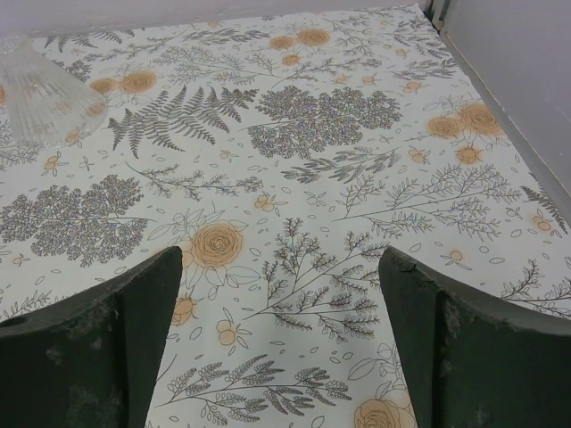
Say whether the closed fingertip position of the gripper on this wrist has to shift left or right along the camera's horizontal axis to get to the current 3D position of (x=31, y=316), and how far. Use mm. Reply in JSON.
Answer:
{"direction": "left", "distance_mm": 57}

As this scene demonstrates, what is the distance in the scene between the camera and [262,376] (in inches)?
8.50

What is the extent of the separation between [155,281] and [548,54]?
15.67 inches

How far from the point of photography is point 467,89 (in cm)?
36.6

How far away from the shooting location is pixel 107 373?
0.087 meters

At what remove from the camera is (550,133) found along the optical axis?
319 mm

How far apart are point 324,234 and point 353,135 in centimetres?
11.3

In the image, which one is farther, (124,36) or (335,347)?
(124,36)

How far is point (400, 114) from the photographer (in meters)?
0.346

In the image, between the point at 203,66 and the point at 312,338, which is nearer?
the point at 312,338

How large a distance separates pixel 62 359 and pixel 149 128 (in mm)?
312

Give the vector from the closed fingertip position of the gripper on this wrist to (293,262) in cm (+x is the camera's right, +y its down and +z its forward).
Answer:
(0.9, 1.7, 11.0)

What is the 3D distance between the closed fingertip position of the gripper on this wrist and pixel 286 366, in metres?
0.104

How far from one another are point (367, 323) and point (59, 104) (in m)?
0.381

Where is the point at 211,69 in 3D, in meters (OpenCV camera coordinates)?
(-0.083, -0.168, 0.400)

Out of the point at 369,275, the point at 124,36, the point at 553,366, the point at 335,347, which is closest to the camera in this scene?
the point at 553,366

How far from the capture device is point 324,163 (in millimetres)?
312

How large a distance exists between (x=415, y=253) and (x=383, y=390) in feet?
0.328

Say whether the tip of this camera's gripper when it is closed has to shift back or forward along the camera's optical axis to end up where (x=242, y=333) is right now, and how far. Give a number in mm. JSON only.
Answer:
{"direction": "forward", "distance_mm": 82}

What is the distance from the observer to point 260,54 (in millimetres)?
412

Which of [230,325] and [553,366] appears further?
[230,325]

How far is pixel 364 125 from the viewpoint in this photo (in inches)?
13.36

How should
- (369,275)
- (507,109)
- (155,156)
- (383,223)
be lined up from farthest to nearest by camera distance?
(507,109) > (155,156) > (383,223) > (369,275)

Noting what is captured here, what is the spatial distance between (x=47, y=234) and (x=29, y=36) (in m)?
0.336

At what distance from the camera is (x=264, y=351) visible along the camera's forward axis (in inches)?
8.82

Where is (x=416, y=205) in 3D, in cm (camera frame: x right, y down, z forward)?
(10.8, -0.8, 28.4)

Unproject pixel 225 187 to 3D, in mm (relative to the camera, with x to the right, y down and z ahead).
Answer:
(-50, -24, 301)
